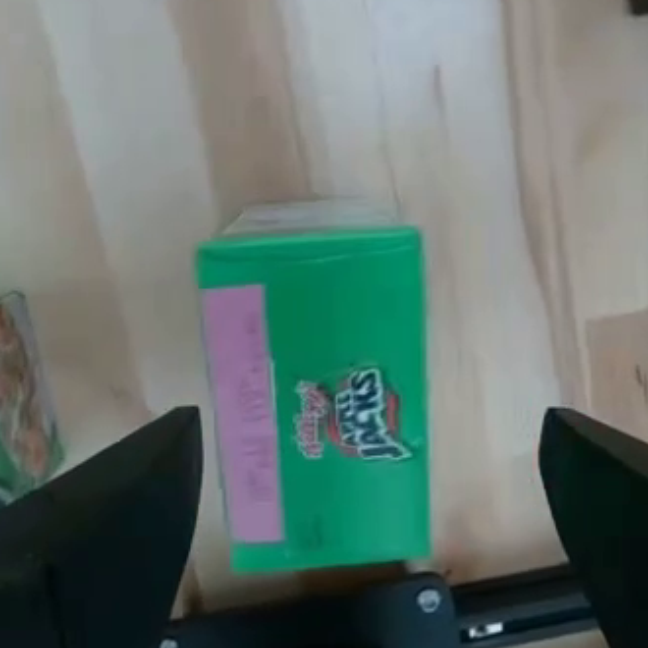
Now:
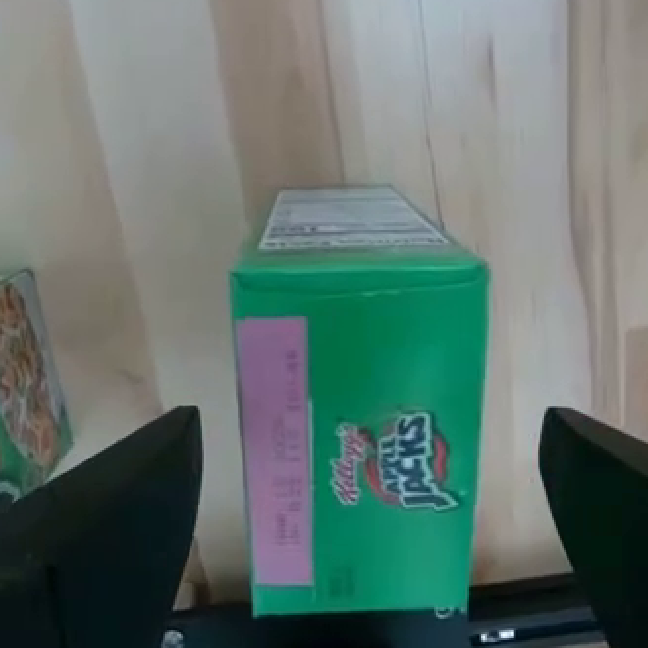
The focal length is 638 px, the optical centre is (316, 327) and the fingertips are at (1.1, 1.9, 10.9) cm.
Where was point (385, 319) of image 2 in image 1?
[335, 282]
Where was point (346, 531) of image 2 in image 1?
[312, 484]
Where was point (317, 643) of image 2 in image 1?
out of view
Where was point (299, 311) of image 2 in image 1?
[257, 278]
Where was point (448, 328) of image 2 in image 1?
[391, 289]
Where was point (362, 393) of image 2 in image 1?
[318, 353]
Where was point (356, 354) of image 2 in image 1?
[310, 316]
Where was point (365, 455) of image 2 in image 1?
[324, 411]
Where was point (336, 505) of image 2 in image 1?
[301, 460]
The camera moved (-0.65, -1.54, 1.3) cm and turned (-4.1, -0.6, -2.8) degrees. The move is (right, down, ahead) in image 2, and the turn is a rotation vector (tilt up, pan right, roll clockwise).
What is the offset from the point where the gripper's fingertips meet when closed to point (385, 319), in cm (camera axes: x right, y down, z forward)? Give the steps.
Match in image 1: (335, 282)
Lens distortion: small
Without the rotation = (335, 282) rotated by (4.1, 0.6, 2.8) degrees = (345, 237)
Disparity in y = 237 - 319 = -82 px
Pixels from centre = 237 - 327 = -90 px
Depth = (focal length * move down - pixels from centre * move ahead) / disparity = (638 * (-1.54) - (-90) * 1.3) / (-82) = (-982.52 - (-117)) / (-82) = -865.52 / (-82) = 10.6 cm
Right of the camera = (x - centre x) * depth / focal length = (385 - 316) * 10.6 / 638 = 1.1 cm
Down from the camera = (y - centre y) * depth / focal length = (319 - 327) * 10.6 / 638 = -0.1 cm
From the fingertips = (right, down, depth) - fingertips = (1.1, -0.1, 10.6) - (1.1, 1.9, 10.9) = (0.0, -2.0, -0.3) cm
Between the fingers? no
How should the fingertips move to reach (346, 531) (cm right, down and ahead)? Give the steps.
Match in image 1: (312, 484)
Lens distortion: small
Without the rotation = (312, 484) rotated by (4.1, 0.6, 2.8) degrees = (312, 436)
Disparity in y = 436 - 531 = -95 px
Pixels from centre = 436 - 327 = 109 px
Depth = (focal length * move down - pixels from centre * move ahead) / disparity = (638 * (-1.54) - 109 * 1.3) / (-95) = (-982.52 - 141.7) / (-95) = -1124.22 / (-95) = 11.8 cm
Right of the camera = (x - centre x) * depth / focal length = (346 - 316) * 11.8 / 638 = 0.6 cm
Down from the camera = (y - centre y) * depth / focal length = (531 - 327) * 11.8 / 638 = 3.8 cm
From the fingertips = (right, down, depth) - fingertips = (0.6, 3.8, 11.8) - (1.1, 1.9, 10.9) = (-0.5, 1.9, 0.9) cm
Between the fingers? no
